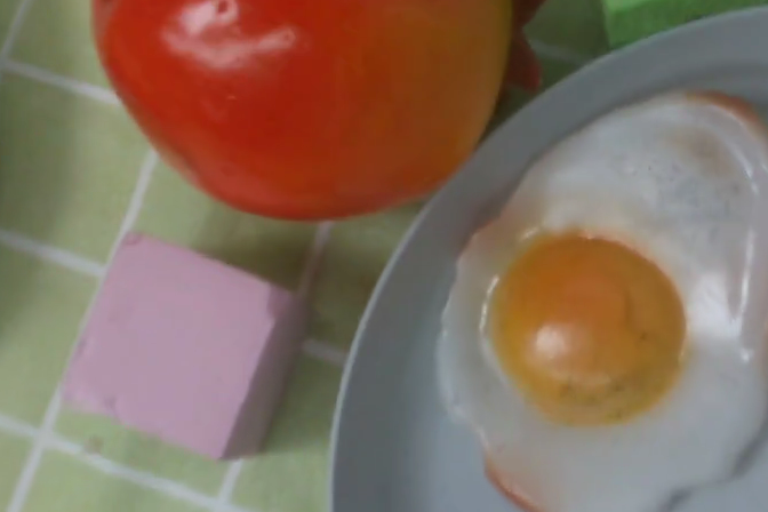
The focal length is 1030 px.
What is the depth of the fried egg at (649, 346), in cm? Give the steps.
Physical span: about 7.4 cm
Opposite edges: (545, 155), (722, 478)
Apparent span = sqrt((722 - 545)^2 + (478 - 155)^2) = 368 px
Depth = focal length * physical span / apparent span = 1030 * 7.4 / 368 = 20.7 cm
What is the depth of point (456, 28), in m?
0.17
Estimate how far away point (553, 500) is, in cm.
21.3
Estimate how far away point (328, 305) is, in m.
0.23
